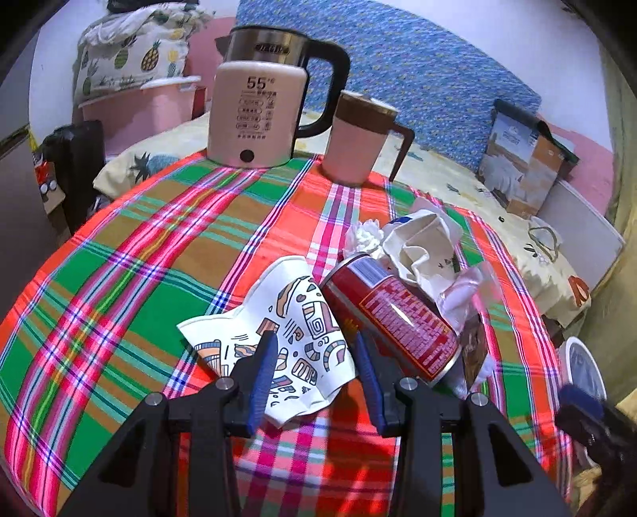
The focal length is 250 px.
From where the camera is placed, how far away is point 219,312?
15.2 cm

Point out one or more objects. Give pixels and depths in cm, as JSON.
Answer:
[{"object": "plaid tablecloth", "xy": [120, 255], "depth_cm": 15.8}, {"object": "pink mug", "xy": [358, 143], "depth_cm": 30.1}, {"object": "red can", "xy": [398, 322], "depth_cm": 12.0}, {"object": "crushed patterned paper cup", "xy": [295, 318], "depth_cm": 12.9}, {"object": "pink kettle", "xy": [255, 115], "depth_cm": 27.1}]

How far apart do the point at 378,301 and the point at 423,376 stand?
0.047 meters

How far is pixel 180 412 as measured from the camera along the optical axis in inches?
2.49

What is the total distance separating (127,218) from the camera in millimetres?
189

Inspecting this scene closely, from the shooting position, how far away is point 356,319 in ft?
0.421

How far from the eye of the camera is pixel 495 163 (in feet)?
3.409

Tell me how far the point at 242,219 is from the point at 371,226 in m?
0.121

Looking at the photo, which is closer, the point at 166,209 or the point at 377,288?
the point at 377,288

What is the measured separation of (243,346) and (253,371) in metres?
0.045

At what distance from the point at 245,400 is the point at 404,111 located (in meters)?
1.509

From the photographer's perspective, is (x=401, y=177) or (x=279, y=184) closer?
(x=279, y=184)

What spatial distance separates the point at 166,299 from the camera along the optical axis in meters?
0.146

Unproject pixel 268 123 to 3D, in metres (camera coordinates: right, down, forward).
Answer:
(-0.064, -0.205, 0.286)

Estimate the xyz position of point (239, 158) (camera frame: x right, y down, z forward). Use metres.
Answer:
(-0.107, -0.164, 0.311)

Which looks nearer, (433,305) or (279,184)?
(433,305)

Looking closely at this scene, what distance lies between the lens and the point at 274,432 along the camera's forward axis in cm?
10.8

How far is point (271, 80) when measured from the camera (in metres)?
0.239
